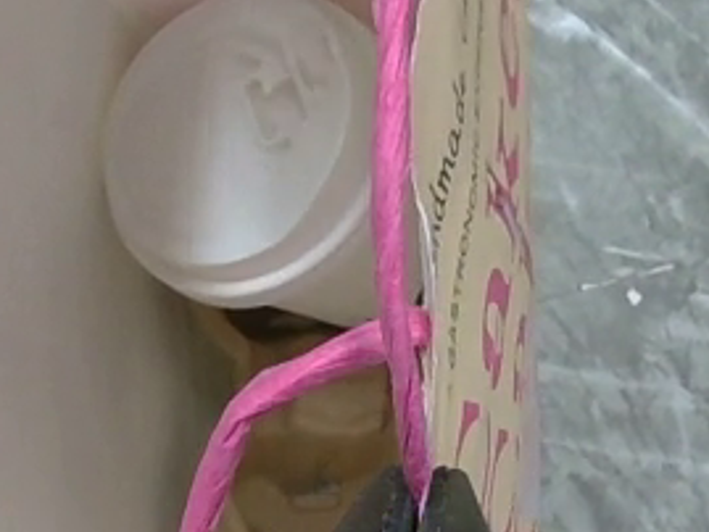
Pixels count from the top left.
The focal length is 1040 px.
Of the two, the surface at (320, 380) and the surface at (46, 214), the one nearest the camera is the surface at (320, 380).
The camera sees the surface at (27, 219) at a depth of 26.0 centimeters.
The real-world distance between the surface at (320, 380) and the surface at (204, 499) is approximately 2.4 centimeters.
